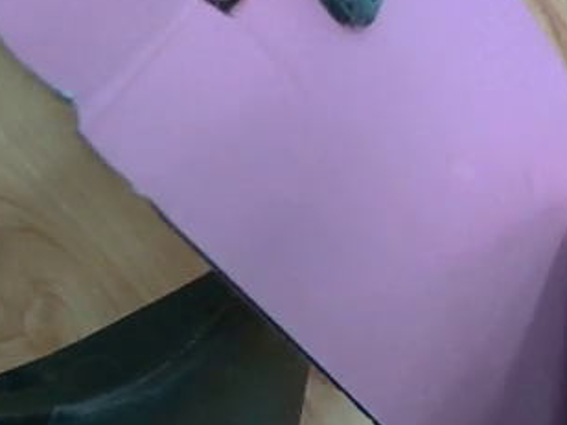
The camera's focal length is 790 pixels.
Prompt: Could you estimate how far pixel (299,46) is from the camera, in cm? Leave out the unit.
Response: 9.7

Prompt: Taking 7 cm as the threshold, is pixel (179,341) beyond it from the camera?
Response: Yes.

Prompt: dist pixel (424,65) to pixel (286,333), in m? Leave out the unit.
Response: 0.046

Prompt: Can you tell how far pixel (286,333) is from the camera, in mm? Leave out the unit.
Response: 93

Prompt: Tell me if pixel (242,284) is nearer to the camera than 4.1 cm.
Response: No.

